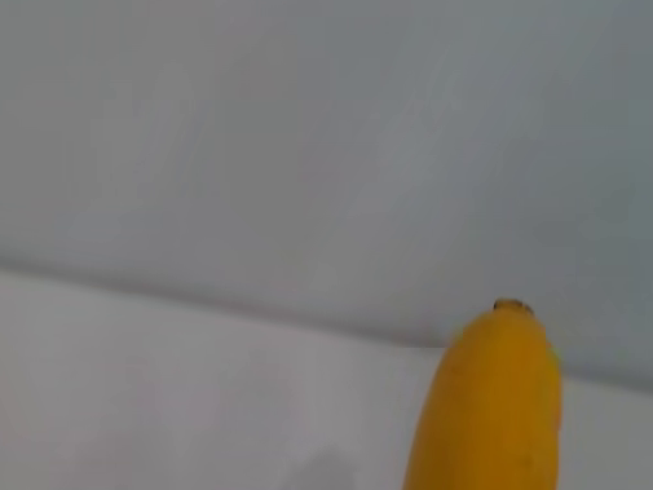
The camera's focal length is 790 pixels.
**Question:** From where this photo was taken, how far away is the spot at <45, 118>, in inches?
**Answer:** 12.2 inches

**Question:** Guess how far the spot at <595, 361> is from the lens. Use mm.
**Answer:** 496 millimeters

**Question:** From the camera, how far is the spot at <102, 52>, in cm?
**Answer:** 29.2 centimeters

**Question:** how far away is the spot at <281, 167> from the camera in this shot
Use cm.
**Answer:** 34.5 centimeters

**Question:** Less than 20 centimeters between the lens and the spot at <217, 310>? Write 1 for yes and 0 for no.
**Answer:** 0

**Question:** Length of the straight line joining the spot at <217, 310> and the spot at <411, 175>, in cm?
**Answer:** 13.0 centimeters

